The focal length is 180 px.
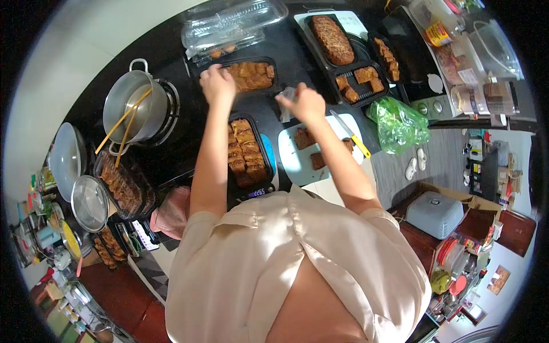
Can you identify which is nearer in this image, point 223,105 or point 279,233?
point 279,233

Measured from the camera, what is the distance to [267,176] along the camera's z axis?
491mm

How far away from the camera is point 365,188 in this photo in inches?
13.54

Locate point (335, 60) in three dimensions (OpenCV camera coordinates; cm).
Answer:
(18.1, -33.9, 41.6)

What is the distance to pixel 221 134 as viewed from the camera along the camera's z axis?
0.360 m

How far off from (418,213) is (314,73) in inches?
52.59

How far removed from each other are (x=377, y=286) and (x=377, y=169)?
1535 millimetres

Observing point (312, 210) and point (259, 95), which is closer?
point (312, 210)

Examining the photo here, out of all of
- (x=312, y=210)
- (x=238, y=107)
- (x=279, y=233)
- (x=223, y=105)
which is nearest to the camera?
(x=279, y=233)

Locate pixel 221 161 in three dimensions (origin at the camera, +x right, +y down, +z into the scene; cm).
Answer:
(-11.1, -2.9, 36.3)

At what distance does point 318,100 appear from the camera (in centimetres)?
39.1

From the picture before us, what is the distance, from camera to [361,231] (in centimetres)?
22.0

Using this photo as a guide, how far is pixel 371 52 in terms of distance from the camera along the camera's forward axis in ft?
1.454

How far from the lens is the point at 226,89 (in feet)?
1.165

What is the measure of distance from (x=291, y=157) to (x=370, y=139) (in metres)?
0.315

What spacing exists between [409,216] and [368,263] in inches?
56.15

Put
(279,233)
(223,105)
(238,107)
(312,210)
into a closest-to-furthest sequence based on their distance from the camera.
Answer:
(279,233)
(312,210)
(223,105)
(238,107)

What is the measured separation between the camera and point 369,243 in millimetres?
203

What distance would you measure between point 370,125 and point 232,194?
0.541 meters

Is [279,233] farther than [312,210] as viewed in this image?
No

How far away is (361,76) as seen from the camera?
17.21 inches

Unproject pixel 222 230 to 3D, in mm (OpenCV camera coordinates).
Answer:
(-72, 77, 231)

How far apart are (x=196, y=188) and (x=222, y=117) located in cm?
16.0
